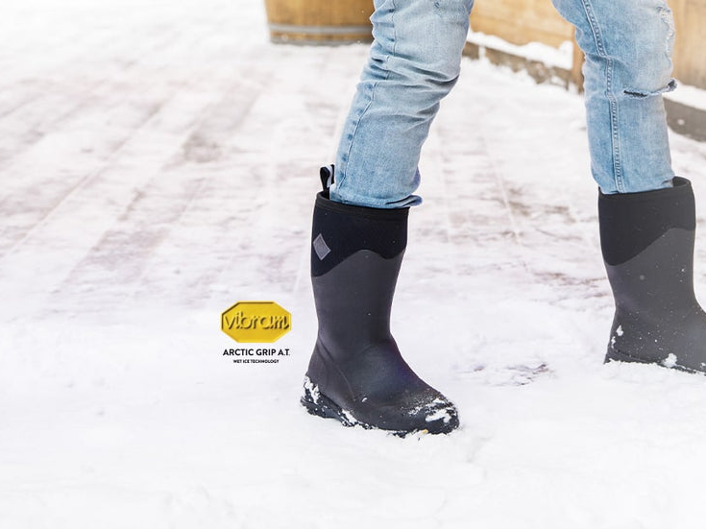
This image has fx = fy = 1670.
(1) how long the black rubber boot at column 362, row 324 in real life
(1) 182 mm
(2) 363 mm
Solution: 2
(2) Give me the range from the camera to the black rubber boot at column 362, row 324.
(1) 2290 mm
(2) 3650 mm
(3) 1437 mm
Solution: 1
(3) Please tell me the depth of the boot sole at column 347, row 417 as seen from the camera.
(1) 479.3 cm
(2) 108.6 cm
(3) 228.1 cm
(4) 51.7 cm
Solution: 3
